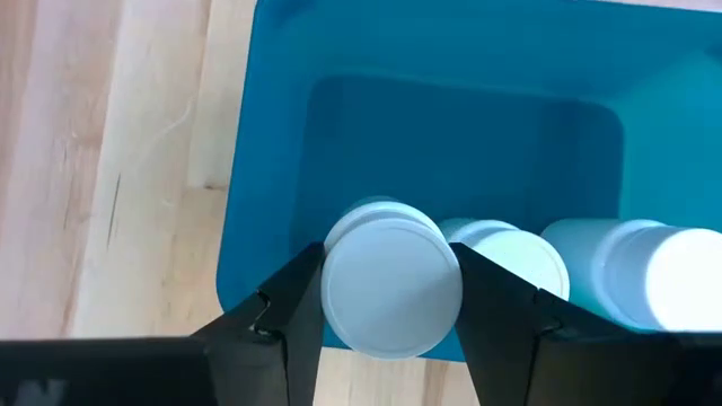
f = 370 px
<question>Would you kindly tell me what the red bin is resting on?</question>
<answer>The bin is blue, and it's on a wood-look surface.</answer>
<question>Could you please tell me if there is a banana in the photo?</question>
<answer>No, there isn't one.</answer>
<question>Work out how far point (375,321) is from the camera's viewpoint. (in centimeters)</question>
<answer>8.9</answer>
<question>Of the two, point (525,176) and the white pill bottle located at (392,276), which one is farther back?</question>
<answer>point (525,176)</answer>
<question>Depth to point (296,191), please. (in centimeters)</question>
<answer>18.5</answer>
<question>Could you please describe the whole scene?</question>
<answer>A blue bin sits on a light wood-look surface, seen from above. Three white containers with round ends are at the lower side of the bin, and the nearest one is between the black fingers of a gripper. The rest of the bin that can be seen looks empty.</answer>
